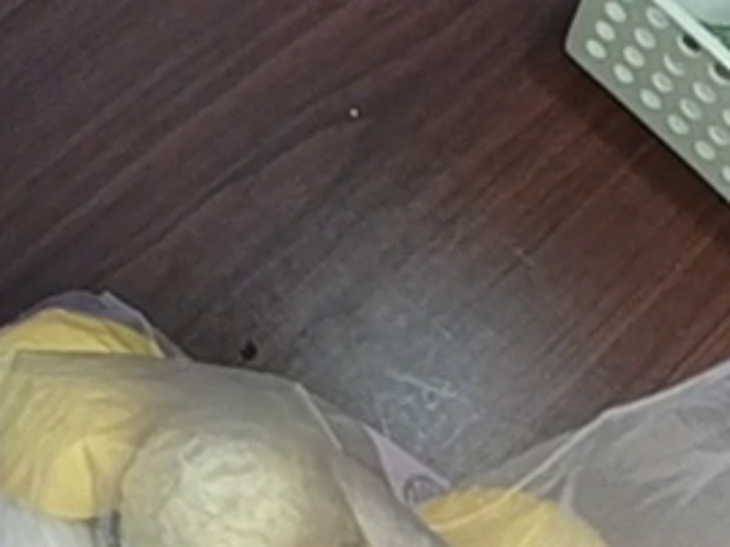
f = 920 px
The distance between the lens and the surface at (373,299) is 34.5 centimetres.
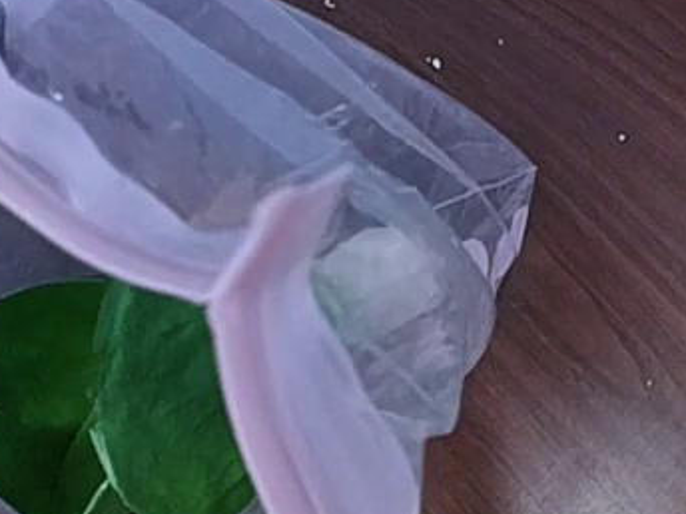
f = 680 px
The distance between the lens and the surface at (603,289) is 36.7 centimetres.
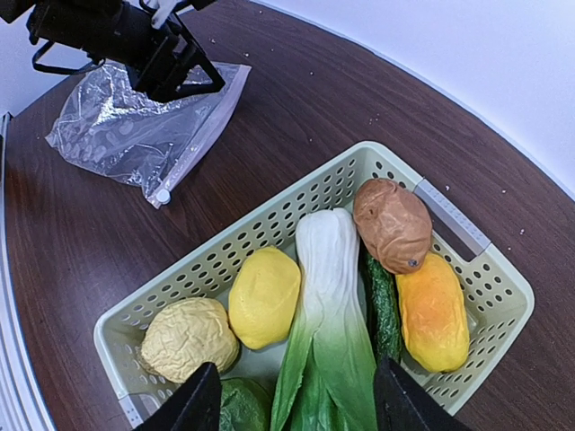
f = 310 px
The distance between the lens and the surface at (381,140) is 37.8 centimetres.
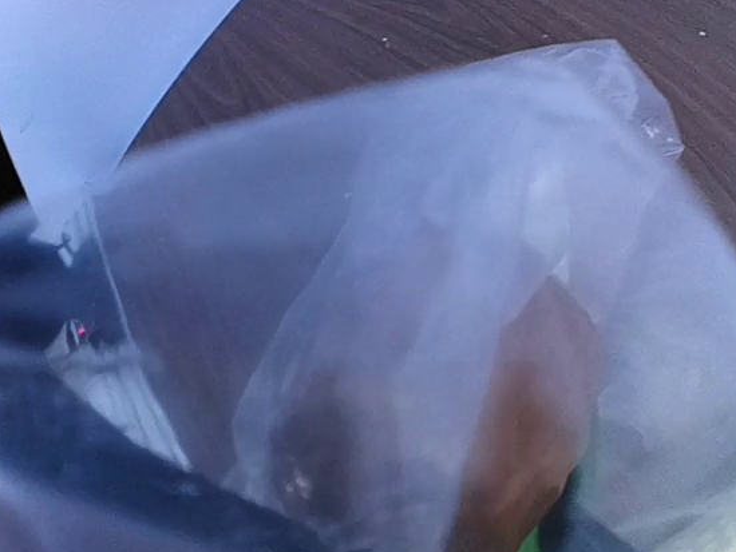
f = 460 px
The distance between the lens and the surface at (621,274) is 24.8 centimetres.
